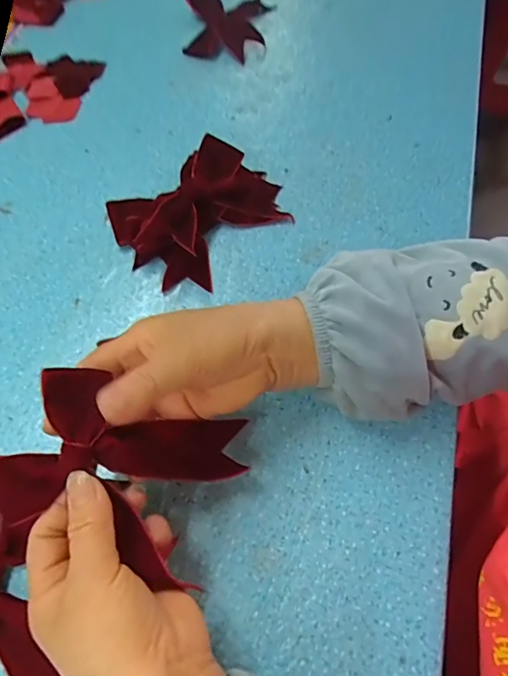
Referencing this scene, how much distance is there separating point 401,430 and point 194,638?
0.600 feet

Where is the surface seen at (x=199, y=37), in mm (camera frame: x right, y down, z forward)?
(-61, -341, 556)

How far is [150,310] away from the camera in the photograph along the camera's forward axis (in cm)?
38.7

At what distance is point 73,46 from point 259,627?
0.61 meters

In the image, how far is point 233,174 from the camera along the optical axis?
417 millimetres

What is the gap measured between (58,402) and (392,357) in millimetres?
187

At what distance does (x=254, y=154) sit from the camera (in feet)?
1.56

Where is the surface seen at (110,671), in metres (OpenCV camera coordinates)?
(-0.061, 0.142, 0.205)

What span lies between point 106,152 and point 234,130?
128 mm

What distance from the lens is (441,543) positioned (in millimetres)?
299

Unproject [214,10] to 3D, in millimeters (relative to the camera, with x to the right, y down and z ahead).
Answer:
(-46, -379, 567)

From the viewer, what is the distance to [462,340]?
0.967 ft

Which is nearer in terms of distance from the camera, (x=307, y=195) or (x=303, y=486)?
(x=303, y=486)

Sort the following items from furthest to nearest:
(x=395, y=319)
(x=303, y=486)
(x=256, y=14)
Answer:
1. (x=256, y=14)
2. (x=303, y=486)
3. (x=395, y=319)

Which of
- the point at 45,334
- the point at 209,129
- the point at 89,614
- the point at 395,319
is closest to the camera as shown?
the point at 89,614

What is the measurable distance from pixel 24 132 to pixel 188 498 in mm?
410

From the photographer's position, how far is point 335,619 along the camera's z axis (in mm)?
283

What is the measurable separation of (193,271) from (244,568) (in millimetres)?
227

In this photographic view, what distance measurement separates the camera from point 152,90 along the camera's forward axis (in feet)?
1.72

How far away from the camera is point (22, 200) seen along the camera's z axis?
0.45 meters

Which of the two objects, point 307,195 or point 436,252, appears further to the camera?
point 307,195

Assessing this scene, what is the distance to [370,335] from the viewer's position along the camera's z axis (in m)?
0.28

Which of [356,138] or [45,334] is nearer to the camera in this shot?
[45,334]
